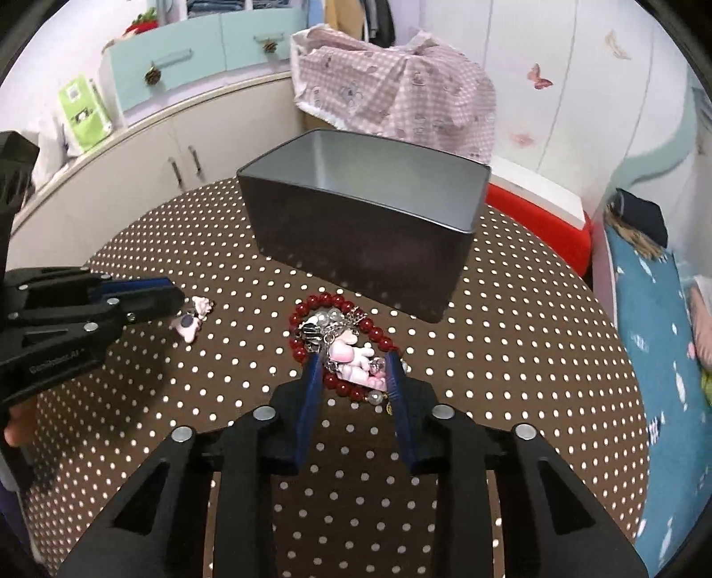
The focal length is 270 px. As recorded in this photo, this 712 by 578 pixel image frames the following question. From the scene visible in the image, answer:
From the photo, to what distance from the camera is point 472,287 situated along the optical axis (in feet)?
0.591

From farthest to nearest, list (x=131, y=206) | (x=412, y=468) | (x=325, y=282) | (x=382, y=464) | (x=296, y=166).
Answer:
(x=131, y=206) → (x=325, y=282) → (x=296, y=166) → (x=382, y=464) → (x=412, y=468)

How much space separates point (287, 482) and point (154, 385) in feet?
0.334

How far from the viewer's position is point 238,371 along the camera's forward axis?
5.64 inches

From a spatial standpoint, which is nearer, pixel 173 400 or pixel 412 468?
pixel 412 468

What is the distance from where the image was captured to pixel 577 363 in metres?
0.138

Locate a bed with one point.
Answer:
[659,334]

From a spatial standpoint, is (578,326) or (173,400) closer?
(173,400)

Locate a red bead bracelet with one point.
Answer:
(338,307)

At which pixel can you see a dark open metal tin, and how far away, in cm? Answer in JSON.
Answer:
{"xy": [370, 214], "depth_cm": 12.7}

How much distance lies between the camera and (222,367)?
14.4 centimetres

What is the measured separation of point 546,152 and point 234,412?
1.544m

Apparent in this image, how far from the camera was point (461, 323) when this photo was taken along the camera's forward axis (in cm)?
16.3

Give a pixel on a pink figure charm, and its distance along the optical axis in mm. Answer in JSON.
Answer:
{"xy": [352, 356], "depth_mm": 134}

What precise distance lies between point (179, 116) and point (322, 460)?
87.2cm

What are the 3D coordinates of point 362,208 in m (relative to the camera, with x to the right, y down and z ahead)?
(0.005, -0.042, 0.126)

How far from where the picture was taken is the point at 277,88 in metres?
0.729

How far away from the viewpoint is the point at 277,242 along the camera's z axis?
18.1cm

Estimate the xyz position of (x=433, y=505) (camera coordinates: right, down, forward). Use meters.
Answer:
(0.039, 0.099, 0.098)

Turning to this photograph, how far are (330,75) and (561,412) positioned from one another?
0.981m

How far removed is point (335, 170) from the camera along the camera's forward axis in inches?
5.74

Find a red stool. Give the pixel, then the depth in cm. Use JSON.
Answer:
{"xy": [552, 231], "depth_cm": 91.2}
